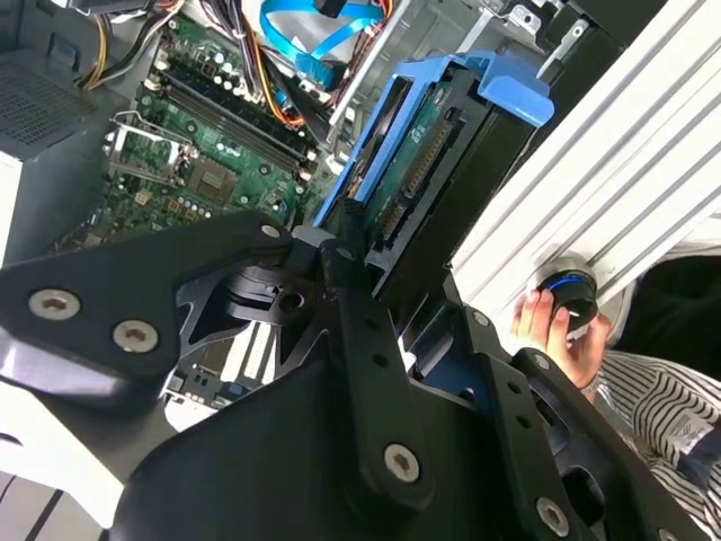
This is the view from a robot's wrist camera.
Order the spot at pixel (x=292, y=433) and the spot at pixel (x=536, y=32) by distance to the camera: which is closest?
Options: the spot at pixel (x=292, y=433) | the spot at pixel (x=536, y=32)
the spot at pixel (x=292, y=433)
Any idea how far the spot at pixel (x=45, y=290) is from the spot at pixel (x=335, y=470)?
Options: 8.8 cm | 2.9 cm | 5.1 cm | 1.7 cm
5.1 cm
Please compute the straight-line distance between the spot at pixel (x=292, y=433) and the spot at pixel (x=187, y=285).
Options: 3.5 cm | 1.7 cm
3.5 cm
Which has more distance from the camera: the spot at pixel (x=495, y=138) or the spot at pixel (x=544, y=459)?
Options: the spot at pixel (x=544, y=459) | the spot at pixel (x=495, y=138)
the spot at pixel (x=495, y=138)
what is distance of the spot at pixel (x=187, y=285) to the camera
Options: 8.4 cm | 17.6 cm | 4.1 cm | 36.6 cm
8.4 cm
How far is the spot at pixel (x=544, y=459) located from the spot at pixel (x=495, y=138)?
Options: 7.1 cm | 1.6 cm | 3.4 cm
7.1 cm
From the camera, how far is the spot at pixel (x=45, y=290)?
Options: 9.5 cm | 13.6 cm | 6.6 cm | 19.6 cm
6.6 cm
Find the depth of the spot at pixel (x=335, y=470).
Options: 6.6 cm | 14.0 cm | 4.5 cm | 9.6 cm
6.6 cm
